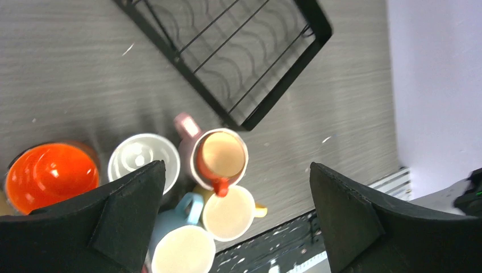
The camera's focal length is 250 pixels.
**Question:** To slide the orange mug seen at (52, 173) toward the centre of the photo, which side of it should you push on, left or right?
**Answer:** left

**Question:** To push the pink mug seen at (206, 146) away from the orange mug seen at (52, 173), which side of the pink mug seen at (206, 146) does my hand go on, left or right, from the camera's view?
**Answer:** left

